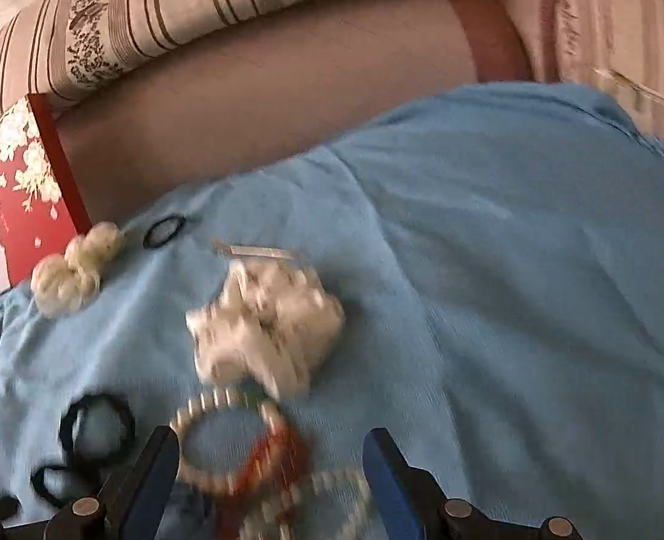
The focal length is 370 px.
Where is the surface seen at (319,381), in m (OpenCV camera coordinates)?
(-0.006, 0.060, 0.196)

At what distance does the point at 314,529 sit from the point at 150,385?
14.2 centimetres

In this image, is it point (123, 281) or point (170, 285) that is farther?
point (123, 281)

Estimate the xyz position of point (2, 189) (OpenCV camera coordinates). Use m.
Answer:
(-0.422, -0.133, 0.342)

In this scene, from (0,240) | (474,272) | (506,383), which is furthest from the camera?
(0,240)

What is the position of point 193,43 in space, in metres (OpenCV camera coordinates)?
(-0.154, -0.291, 0.380)

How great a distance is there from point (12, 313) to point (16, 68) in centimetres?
36.4

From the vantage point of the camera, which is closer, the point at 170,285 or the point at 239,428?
the point at 239,428

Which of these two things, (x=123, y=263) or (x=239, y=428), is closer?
(x=239, y=428)

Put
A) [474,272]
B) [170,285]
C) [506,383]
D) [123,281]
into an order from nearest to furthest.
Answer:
[506,383]
[474,272]
[170,285]
[123,281]

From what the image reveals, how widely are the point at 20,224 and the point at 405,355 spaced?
0.491 m

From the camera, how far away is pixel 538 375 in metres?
0.160

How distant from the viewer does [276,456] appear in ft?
0.542

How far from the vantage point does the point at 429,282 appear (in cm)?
21.4

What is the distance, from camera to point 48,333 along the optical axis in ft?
0.951

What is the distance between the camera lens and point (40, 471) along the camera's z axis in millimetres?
155

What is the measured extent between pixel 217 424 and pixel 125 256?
0.244m

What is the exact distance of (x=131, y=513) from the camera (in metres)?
0.059

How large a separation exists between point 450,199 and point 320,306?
145 mm

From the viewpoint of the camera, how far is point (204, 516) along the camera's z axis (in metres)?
0.139

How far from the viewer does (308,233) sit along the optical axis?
0.291m

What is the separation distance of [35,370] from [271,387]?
0.253 meters

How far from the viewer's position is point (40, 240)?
376mm
